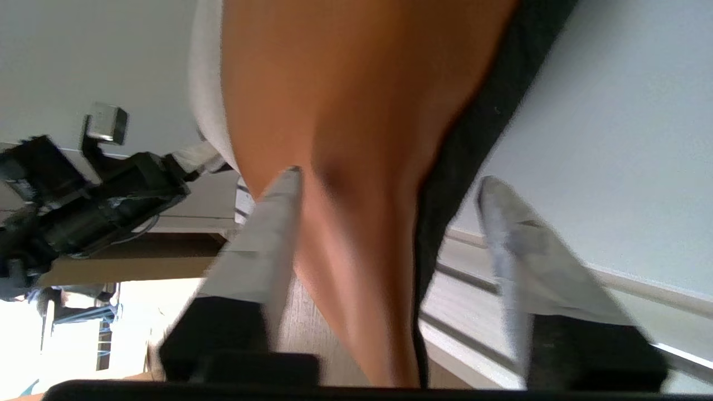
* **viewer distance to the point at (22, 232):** 0.374 m
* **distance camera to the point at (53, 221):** 0.381 m
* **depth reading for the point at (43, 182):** 0.366 m
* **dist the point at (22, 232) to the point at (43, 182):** 0.060 m
